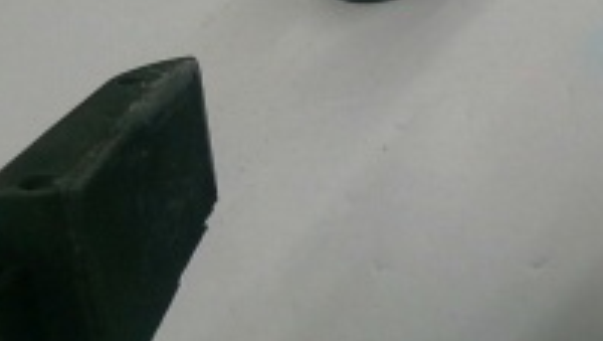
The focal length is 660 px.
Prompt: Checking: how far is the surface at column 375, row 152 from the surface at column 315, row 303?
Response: about 42 millimetres

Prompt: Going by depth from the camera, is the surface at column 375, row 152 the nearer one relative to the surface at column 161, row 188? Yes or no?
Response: no

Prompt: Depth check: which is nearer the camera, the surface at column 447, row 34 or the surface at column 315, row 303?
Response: the surface at column 315, row 303

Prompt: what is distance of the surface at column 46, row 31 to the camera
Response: about 284 millimetres

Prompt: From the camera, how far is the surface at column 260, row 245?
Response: about 173 millimetres

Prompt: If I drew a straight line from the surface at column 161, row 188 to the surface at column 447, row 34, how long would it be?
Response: about 117 millimetres

